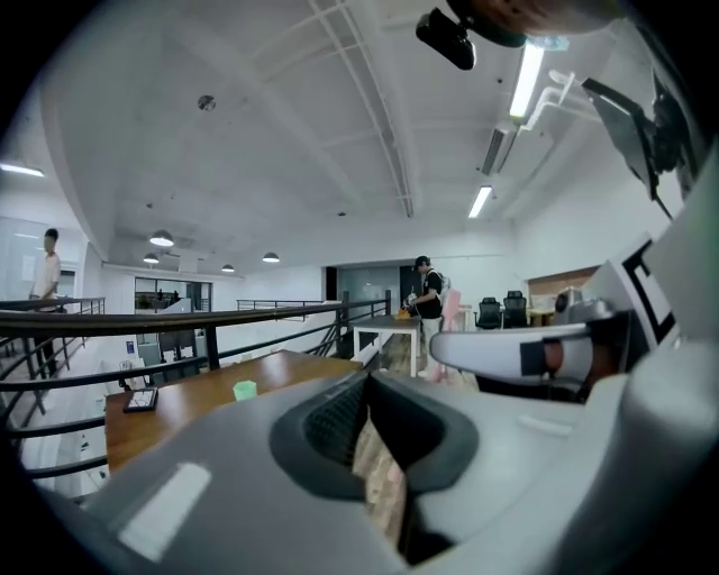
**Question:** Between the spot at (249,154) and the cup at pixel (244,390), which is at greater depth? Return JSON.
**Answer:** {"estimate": "spot at (249,154)"}

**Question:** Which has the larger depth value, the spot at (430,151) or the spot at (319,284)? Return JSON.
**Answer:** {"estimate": "spot at (319,284)"}

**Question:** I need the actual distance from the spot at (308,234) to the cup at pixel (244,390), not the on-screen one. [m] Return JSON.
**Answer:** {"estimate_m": 5.68}

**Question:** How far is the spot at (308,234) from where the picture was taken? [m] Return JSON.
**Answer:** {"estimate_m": 5.45}

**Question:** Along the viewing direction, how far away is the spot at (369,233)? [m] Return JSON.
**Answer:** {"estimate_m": 4.95}

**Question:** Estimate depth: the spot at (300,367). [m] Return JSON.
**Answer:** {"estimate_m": 0.80}

